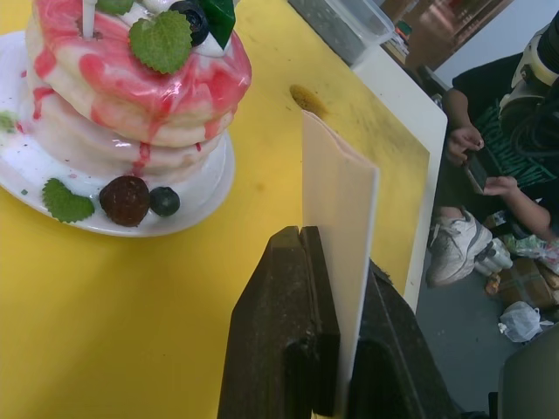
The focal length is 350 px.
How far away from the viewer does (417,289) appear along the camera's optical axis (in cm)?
28.9

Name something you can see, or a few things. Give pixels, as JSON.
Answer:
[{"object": "seated person", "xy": [489, 148]}]

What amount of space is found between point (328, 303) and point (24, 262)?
0.395ft

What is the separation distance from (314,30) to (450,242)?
25.69 inches

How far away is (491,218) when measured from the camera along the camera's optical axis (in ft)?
3.48

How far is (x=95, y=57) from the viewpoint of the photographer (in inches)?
3.91

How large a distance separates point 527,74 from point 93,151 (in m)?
0.31

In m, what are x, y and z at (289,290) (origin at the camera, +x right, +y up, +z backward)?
(0.001, -0.014, -0.062)

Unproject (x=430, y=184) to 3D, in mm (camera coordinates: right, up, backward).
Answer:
(181, 34, -419)

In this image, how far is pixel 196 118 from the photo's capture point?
0.399ft

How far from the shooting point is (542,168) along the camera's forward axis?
0.92m

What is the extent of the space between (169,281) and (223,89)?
0.279 ft

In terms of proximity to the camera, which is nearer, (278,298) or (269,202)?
(278,298)

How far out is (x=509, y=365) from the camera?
0.25 metres

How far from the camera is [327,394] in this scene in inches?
2.37

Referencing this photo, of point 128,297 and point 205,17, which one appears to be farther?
point 128,297

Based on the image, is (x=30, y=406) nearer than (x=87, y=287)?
Yes

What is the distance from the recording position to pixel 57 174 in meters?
0.12
